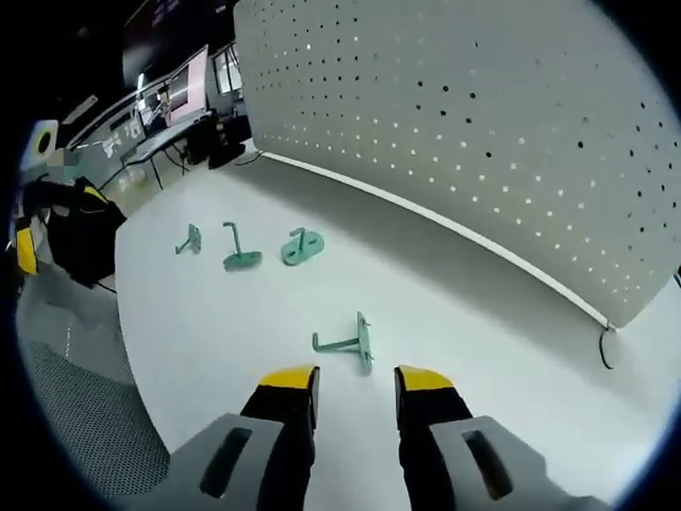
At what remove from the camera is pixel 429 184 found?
0.751 ft

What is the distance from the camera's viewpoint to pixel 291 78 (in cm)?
23.5

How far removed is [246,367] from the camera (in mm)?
149

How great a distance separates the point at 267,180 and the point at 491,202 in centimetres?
32.5

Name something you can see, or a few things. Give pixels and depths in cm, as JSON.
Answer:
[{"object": "white table", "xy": [479, 341], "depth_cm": 15.7}]

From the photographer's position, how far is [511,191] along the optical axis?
168mm

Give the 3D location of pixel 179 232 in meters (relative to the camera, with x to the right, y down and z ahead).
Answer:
(-0.266, -0.045, 0.264)

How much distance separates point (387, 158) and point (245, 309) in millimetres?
222

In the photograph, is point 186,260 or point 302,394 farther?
point 186,260

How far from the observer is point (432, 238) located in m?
0.235

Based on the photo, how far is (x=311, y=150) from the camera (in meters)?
0.317

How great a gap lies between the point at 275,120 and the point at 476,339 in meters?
0.423

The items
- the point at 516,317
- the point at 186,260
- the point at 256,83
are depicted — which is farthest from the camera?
the point at 256,83

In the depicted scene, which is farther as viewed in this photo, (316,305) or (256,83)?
(256,83)

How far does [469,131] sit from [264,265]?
0.780ft

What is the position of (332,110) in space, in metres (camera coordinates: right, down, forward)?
(-0.028, -0.194, 0.240)

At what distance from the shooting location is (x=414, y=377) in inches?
3.38

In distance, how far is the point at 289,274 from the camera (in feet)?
0.684
